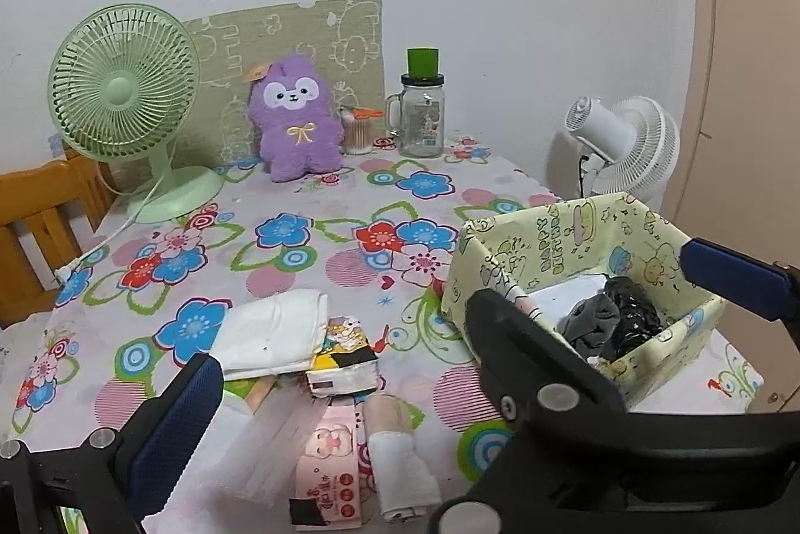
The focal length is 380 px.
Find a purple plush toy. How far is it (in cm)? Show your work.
Location: (298, 120)
Endpoints: (257, 129), (332, 108)
Apparent size = sqrt((332 - 257)^2 + (129 - 108)^2) = 78 px
Actual size: about 12.8 cm
Distance from the camera = focal length * actual size / apparent size = 380 * 12.8 / 78 = 62.4 cm
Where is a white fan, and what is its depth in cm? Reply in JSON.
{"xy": [625, 141], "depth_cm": 71.5}
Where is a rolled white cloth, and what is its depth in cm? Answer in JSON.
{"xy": [404, 473], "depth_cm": 20.7}
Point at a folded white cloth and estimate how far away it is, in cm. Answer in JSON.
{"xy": [276, 325], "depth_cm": 26.2}
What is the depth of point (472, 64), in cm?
73.2
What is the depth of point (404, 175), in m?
0.59
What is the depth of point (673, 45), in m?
0.83
